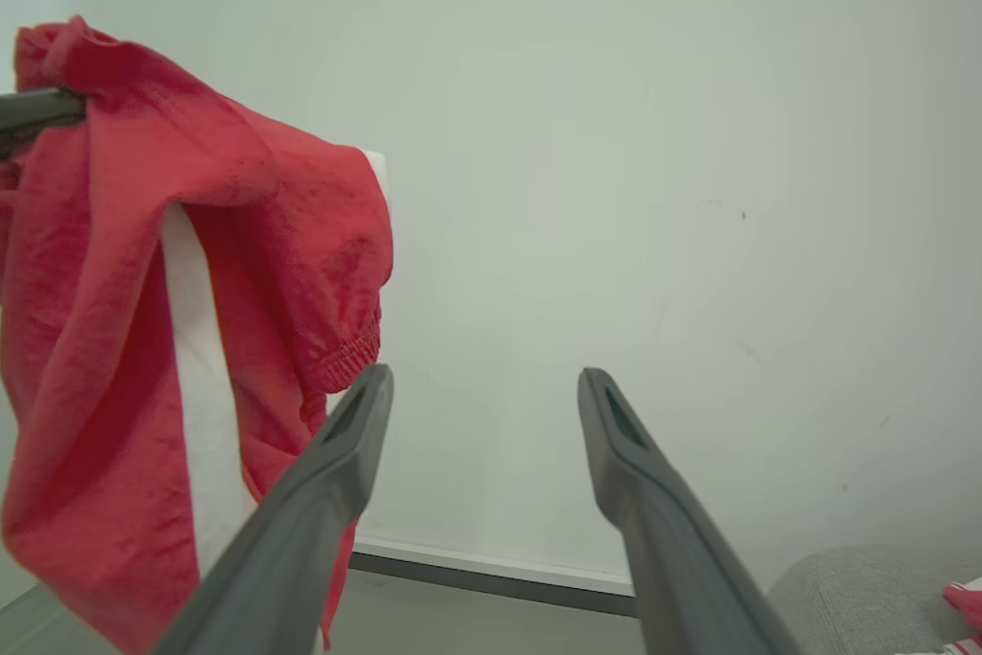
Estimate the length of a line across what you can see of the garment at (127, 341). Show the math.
True span ≈ 15.4 cm
Opposite edges: (22, 564), (240, 105)
Span in pixels = sqrt((240 - 22)^2 + (564 - 105)^2) = 508 px
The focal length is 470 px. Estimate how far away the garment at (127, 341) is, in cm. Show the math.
Depth = focal length * true span / span in pixels = 470 * 15.4 / 508 = 14.2 cm
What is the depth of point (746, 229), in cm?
53.1
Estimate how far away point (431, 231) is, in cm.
63.2
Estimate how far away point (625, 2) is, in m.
0.498
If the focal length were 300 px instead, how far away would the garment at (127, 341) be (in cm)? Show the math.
Depth = focal length * true span / span in pixels = 300 * 15.4 / 508 = 9.1 cm
